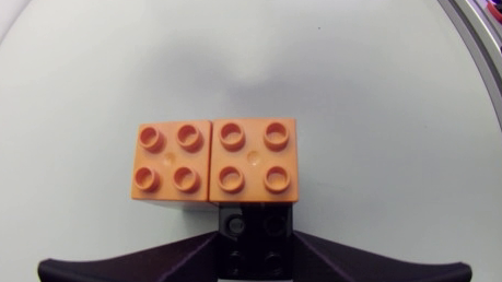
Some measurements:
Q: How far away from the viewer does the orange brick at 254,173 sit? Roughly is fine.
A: 87 mm
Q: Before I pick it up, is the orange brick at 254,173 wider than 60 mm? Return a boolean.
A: false
